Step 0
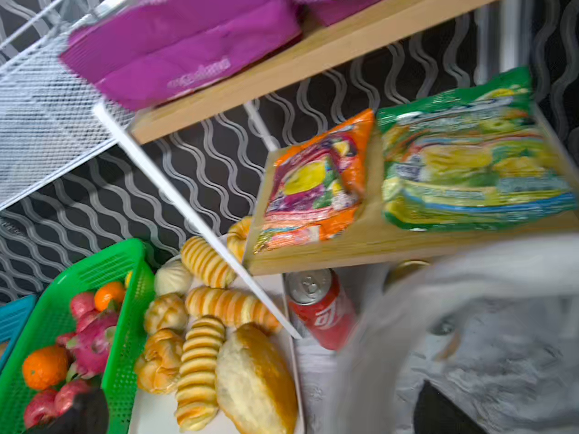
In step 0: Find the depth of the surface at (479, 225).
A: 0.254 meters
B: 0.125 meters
A
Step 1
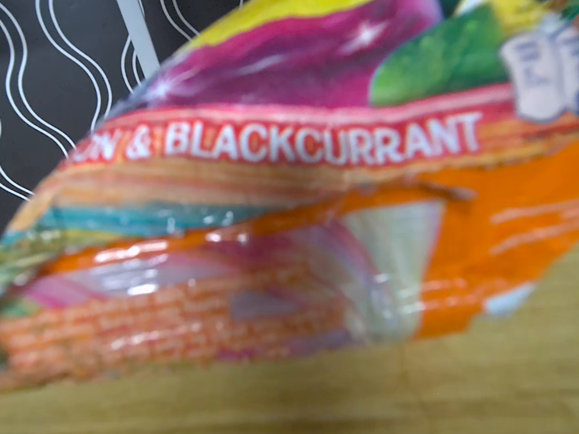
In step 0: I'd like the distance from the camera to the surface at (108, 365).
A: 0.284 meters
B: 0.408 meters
B
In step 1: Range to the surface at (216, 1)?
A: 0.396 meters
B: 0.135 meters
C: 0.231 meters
C
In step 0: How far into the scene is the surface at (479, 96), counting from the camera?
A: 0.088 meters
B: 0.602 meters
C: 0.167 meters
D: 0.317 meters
D
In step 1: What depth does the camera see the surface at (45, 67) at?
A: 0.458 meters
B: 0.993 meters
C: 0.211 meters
C
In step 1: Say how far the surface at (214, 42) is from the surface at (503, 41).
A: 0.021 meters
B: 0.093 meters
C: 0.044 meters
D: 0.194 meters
C
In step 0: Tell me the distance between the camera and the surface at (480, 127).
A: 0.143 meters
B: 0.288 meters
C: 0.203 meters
B
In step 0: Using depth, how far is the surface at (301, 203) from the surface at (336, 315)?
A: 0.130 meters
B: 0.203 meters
A
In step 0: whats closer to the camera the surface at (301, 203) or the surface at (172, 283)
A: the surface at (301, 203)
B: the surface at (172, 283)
A
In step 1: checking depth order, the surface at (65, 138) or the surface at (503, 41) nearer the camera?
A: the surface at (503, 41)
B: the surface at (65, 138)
A
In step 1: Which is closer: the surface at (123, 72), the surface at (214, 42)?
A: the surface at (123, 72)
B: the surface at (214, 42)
B
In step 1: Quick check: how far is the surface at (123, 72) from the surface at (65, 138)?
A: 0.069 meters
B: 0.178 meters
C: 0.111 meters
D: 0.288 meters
A
